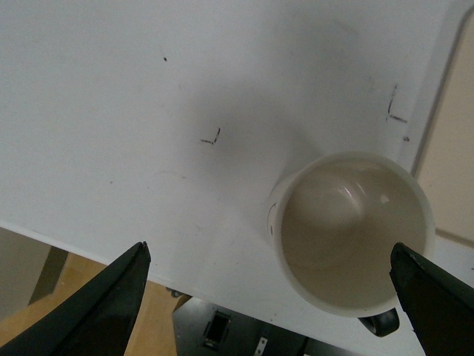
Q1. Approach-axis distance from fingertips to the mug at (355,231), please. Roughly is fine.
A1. ~12 cm.

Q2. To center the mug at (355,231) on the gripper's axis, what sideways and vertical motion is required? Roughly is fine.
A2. 9 cm to the right and 9 cm down.

